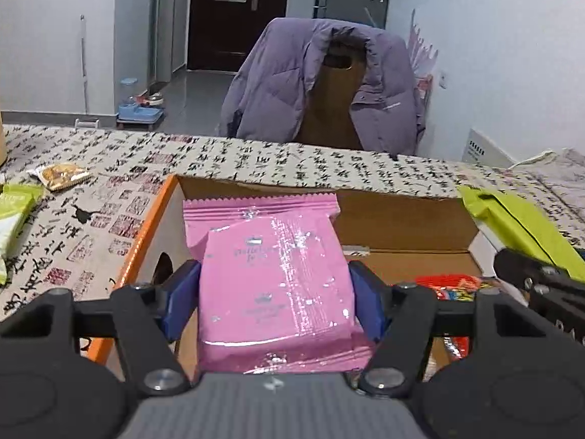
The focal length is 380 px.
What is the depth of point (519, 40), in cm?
111.2
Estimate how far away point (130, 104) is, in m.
2.689
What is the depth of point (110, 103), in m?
2.575
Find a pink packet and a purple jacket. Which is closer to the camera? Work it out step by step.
Pink packet: at (277, 297), depth ≈ 12.7 cm
Purple jacket: at (263, 107), depth ≈ 111.2 cm
Depths: 12.7 < 111.2
Closer to the camera: pink packet
